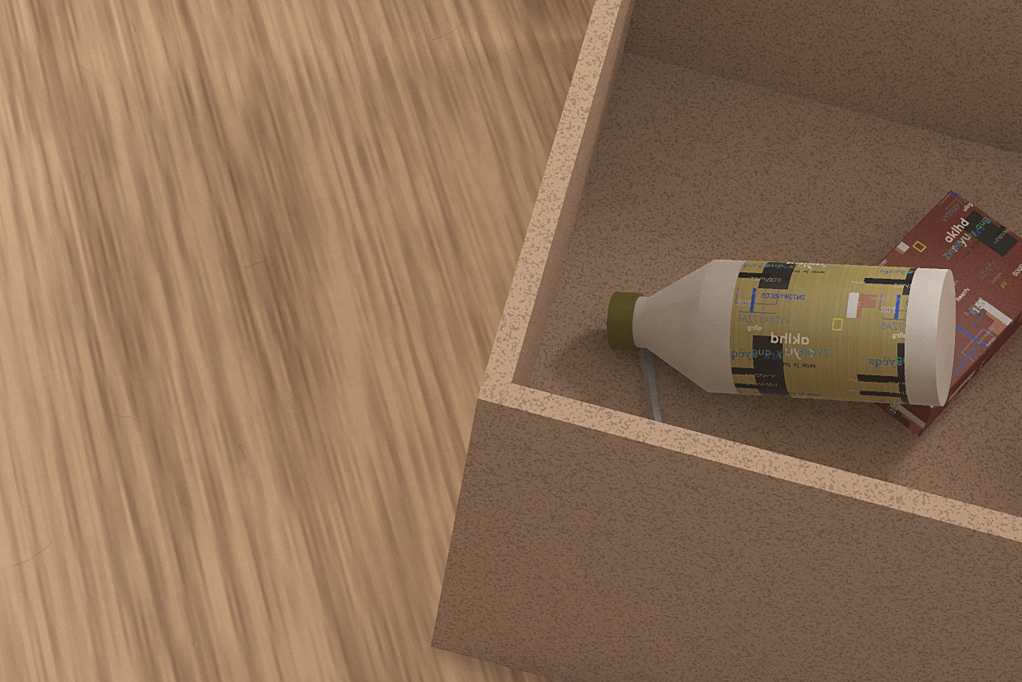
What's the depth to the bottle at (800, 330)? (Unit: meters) 1.16m.
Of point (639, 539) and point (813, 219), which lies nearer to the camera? Point (639, 539).
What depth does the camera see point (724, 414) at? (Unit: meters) 1.22m.
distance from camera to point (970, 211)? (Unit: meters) 1.28m.
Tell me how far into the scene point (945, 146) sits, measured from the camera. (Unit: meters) 1.33m.
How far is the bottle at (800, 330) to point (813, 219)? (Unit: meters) 0.15m.
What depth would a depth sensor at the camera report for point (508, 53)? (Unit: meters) 1.34m.
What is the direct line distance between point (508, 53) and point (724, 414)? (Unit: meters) 0.26m.
